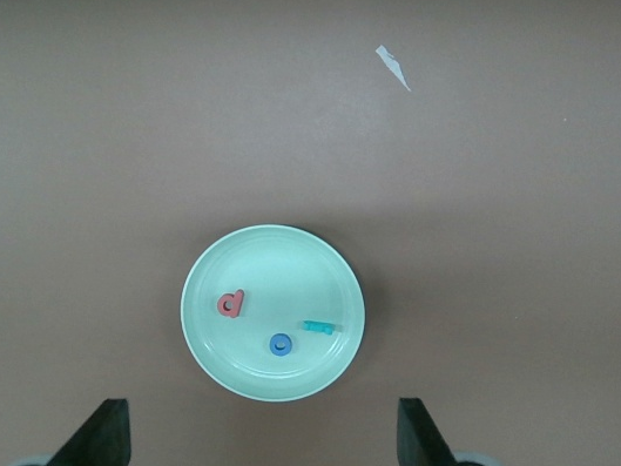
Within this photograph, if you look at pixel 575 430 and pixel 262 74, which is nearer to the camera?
pixel 262 74

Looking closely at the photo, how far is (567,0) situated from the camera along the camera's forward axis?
0.45 m

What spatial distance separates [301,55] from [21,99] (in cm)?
30.8

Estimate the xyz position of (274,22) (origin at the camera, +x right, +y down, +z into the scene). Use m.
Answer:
(-0.037, -0.215, 0.463)

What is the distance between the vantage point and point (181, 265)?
0.51 m

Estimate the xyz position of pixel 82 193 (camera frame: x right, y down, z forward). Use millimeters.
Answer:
(-254, -45, 496)

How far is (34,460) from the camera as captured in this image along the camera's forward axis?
1.795ft

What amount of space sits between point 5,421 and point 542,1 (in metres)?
0.77

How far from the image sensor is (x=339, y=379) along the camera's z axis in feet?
1.70

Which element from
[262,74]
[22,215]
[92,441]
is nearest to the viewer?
[92,441]

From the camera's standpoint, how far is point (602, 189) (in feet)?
1.57

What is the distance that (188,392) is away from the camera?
1.731ft

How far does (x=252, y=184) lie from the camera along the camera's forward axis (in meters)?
0.49

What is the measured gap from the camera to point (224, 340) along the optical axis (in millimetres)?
509

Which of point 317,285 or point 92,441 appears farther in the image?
point 317,285

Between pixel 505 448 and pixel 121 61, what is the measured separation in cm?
60.6

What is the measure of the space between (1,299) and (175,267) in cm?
21.6

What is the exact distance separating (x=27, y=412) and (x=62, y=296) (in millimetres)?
159

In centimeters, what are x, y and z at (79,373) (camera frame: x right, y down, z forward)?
(-27.6, 16.8, 52.9)

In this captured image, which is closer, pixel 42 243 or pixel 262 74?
pixel 262 74

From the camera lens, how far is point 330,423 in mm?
527

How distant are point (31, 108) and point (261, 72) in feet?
0.84

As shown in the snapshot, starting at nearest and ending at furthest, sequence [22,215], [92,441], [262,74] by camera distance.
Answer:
[92,441] < [262,74] < [22,215]
